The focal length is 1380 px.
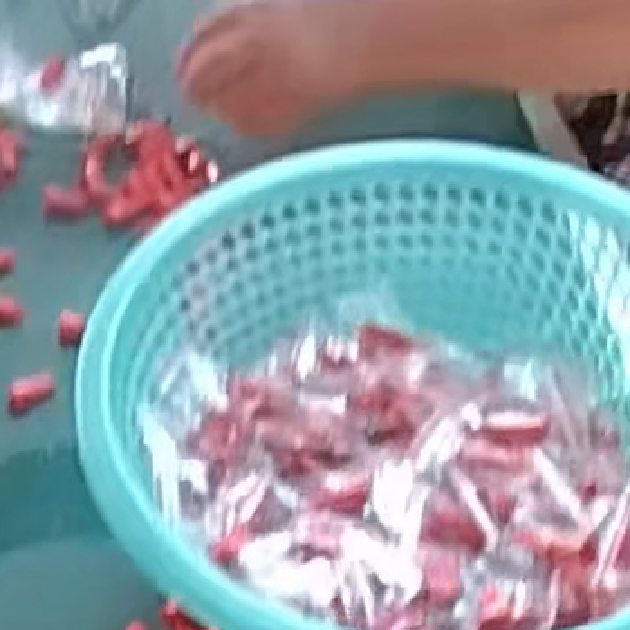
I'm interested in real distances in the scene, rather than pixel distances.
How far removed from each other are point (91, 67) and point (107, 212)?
13.1cm

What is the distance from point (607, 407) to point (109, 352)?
237mm

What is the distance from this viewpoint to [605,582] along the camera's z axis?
1.652 ft

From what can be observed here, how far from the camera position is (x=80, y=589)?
587 millimetres

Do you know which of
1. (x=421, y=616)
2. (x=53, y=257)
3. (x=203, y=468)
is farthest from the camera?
(x=53, y=257)

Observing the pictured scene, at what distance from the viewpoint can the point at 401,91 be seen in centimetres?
81.5

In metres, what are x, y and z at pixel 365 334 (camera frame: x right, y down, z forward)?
(0.024, 0.009, 0.645)

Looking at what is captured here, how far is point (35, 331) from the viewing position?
0.723 metres

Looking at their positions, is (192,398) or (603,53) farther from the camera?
(603,53)

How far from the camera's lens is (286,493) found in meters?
0.552

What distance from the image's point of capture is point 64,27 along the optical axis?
942 mm

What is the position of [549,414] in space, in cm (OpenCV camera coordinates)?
(10.3, 4.3, 59.6)

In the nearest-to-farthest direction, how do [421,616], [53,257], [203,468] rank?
[421,616], [203,468], [53,257]

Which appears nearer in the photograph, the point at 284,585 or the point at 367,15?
the point at 284,585

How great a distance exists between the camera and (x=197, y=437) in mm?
576

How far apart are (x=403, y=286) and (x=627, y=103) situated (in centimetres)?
40.4

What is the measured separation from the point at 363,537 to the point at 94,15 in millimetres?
536

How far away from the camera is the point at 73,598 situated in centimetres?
58.4

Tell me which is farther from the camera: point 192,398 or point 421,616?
point 192,398

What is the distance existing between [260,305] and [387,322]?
6.4 cm

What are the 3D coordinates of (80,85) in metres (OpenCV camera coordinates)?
(-0.141, -0.137, 0.863)

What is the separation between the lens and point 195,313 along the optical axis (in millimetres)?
610

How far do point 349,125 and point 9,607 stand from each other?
1.190 feet
